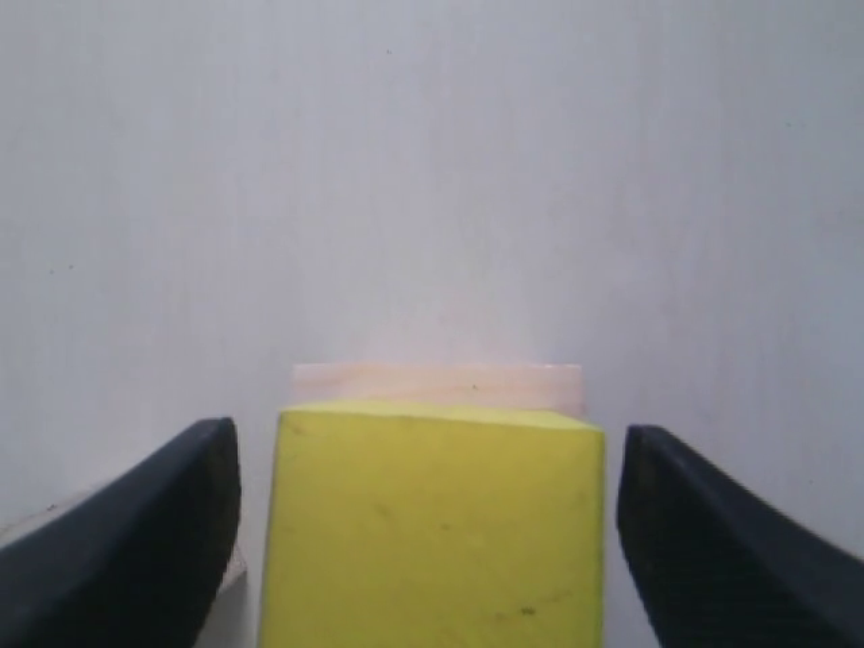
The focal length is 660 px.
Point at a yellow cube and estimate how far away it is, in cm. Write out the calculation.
Pixel: (434, 525)
Edge pixels: (270, 524), (602, 524)
Apparent size = 602 - 270 = 332 px
True size ≈ 5.8 cm
Depth = focal length * true size / apparent size = 660 * 5.8 / 332 = 11.5 cm
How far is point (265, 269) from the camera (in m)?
0.27
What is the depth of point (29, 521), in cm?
21.1
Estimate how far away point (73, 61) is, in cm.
27.8
